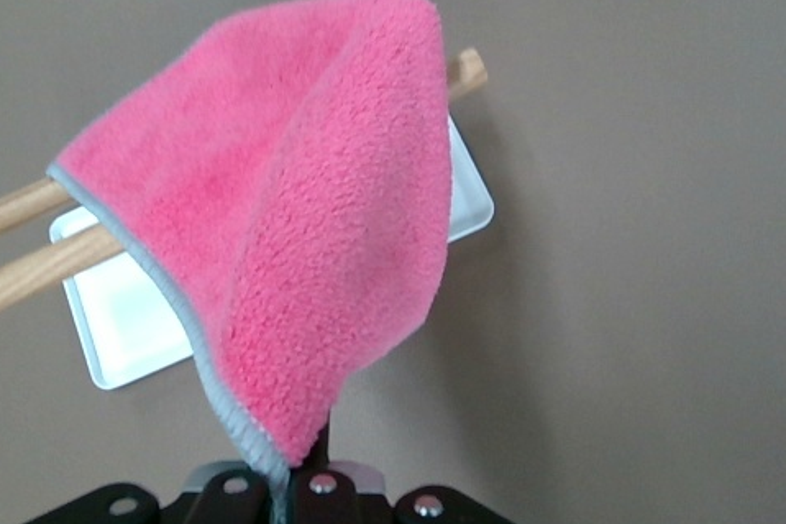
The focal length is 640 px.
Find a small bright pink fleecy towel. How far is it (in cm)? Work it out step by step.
Location: (273, 174)
Edge pixels: (173, 306), (447, 118)
Size in the image = √((447 - 173)² + (306 - 118)²) = 332 px
True size ≈ 8.4 cm
Distance from the camera = focal length × true size / size in the image = 640 × 8.4 / 332 = 16.2 cm
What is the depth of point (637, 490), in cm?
29.9
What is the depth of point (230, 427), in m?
0.131
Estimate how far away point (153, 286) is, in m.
0.357
